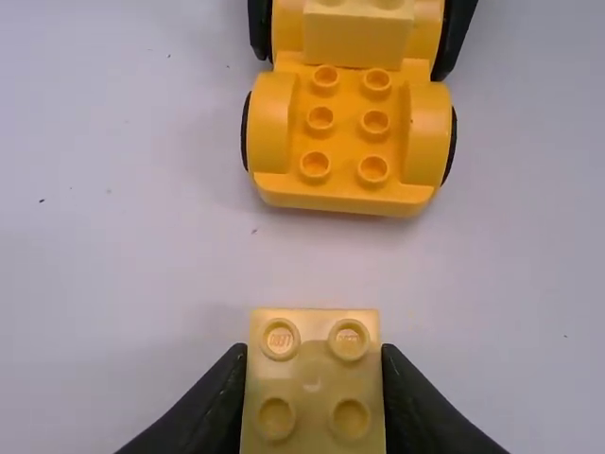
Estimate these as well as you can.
How much further from the camera does point (80, 92) appear to be than point (98, 208) in mm? Digits only.
Answer:
21
I want to know how far point (98, 208) is from point (80, 92). Use mm. Digits only.
Answer:
56
What's the front-to-back distance from point (319, 341) to point (488, 206), relative to the camera in mm? Digits only.
Answer:
35
Verify: point (236, 425) has smaller depth from the camera than point (114, 201). (yes/no)
Answer:
Yes.
Find the depth of point (475, 130). Use mm. Digits only.
Answer:
137
